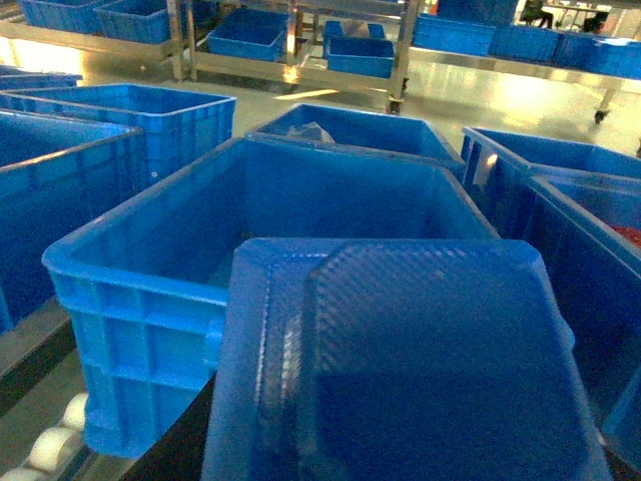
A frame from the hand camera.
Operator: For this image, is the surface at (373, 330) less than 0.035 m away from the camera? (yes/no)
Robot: No
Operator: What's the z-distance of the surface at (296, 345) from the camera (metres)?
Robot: 0.075
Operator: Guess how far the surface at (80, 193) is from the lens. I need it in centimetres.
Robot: 47.4
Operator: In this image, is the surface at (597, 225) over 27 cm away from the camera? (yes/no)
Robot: Yes
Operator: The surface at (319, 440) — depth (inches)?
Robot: 2.5
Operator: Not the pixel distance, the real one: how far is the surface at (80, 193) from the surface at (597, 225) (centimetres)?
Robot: 58.0
